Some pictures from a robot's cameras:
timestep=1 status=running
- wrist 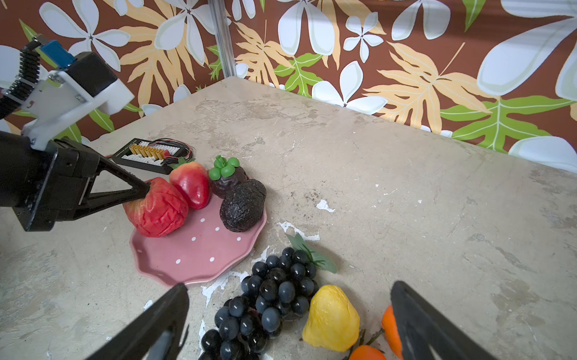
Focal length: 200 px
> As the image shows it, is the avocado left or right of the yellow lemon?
left
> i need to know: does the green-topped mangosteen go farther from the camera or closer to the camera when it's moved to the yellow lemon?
closer
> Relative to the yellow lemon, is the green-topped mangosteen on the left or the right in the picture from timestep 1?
left
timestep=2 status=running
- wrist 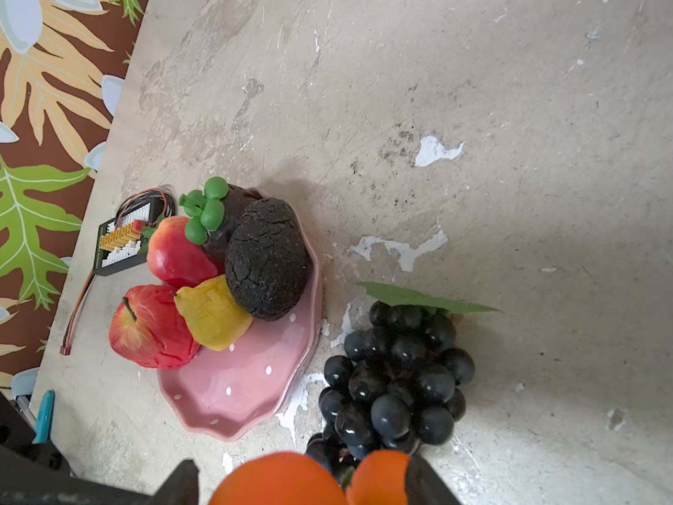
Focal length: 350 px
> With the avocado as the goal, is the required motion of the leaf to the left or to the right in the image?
left
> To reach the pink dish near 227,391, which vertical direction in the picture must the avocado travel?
down
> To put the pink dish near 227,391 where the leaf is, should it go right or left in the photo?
right
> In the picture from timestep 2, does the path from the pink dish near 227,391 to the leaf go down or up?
up
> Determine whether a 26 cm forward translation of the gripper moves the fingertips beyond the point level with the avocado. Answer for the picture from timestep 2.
yes
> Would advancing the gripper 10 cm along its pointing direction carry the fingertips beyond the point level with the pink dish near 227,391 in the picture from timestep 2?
no
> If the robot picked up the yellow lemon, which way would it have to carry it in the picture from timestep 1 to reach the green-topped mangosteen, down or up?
up
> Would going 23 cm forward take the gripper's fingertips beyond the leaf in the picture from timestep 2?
yes
